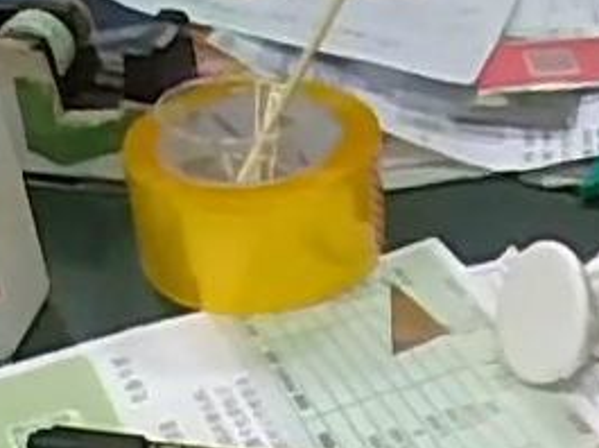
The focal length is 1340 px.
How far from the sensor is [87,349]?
21.27 inches

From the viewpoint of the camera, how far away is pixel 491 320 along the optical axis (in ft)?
1.778

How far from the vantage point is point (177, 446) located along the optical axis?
0.477 meters

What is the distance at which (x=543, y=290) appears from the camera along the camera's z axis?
0.505 m

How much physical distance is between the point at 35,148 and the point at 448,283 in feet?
0.710

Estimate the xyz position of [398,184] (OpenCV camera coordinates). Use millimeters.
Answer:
(47, -19, 632)

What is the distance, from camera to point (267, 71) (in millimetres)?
650

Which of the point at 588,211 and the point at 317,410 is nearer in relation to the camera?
the point at 317,410

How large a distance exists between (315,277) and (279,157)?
0.054m

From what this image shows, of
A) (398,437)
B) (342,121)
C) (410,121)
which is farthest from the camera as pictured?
(410,121)

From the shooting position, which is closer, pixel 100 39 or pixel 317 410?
pixel 317 410

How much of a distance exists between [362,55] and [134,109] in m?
0.135

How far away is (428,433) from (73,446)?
0.129m

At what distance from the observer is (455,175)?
0.627 m

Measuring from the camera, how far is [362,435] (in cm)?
49.3

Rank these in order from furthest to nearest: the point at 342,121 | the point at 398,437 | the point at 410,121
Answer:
the point at 410,121
the point at 342,121
the point at 398,437

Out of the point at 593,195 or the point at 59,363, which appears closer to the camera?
the point at 59,363

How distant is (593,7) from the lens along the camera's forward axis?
0.759 meters

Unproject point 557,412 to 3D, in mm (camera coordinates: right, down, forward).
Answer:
(94, 69, 490)

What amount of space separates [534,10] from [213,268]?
0.293 metres

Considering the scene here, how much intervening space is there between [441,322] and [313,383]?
2.44 inches

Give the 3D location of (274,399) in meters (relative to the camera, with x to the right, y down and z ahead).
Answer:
(-0.009, 0.066, 0.509)

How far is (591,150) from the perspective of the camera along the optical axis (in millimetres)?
646
